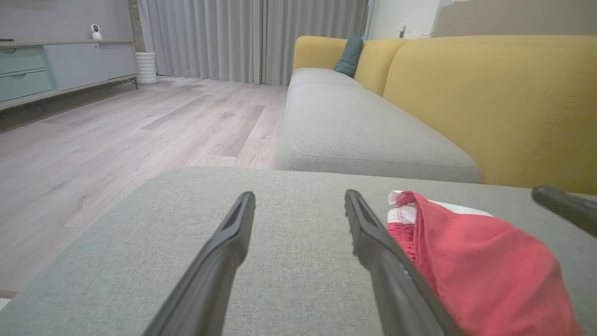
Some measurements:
far object the surface at 106,317 vs the surface at 464,84 = The surface at 464,84
spatial distance the surface at 464,84 to the surface at 271,28 = 3.18 m
3D distance between the surface at 519,297 and the surface at 252,113 = 2.10 m
lens-to-surface at 252,113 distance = 2.06 m
the surface at 271,28 observed depth = 3.20 m
